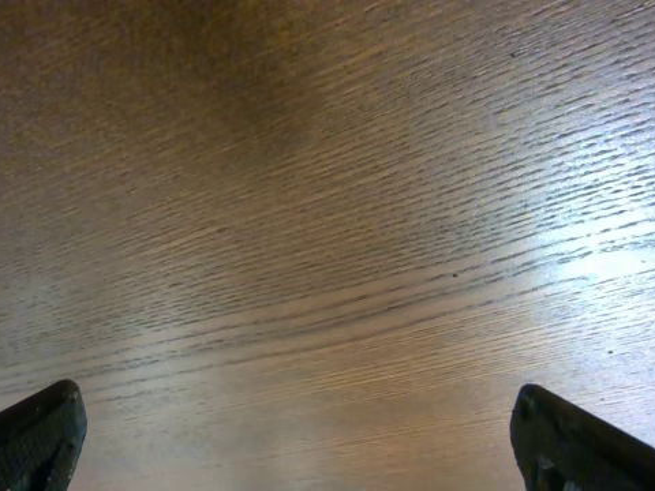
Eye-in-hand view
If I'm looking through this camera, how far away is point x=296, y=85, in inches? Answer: 5.0 inches
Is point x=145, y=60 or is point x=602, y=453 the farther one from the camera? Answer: point x=145, y=60
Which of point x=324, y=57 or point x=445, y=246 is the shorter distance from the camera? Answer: point x=324, y=57
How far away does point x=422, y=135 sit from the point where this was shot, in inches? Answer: 5.4 inches
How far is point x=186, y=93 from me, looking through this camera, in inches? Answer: 5.1 inches
